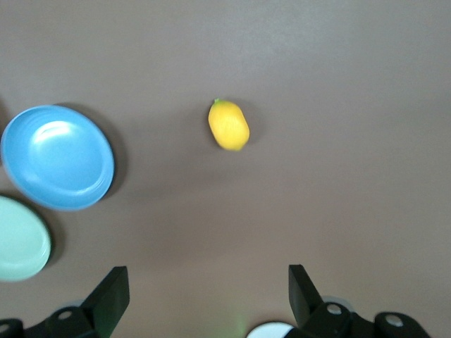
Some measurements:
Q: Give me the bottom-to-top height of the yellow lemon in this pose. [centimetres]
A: Around 5.0 centimeters.
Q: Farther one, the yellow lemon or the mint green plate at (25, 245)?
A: The mint green plate.
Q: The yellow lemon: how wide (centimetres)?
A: Around 5.9 centimeters.
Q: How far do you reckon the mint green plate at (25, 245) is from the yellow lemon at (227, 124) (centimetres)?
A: Around 49.9 centimeters.
